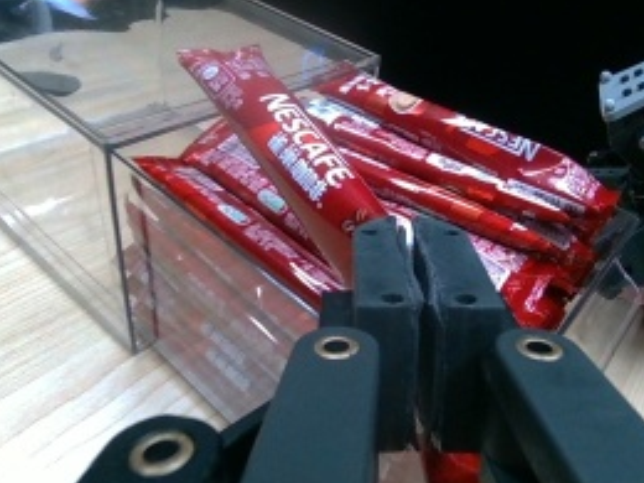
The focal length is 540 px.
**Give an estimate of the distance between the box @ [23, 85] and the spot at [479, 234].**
Approx. 0.176 meters.

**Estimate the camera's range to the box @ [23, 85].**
Approx. 0.204 meters.

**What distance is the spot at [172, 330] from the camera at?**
Approx. 0.226 meters.

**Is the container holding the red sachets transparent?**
Yes, it is transparent.

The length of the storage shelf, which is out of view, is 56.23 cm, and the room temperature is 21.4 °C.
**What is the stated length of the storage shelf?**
56.23 cm.

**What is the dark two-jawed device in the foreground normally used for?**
Gripping and picking up objects.

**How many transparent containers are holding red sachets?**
There is one transparent container holding red sachets.

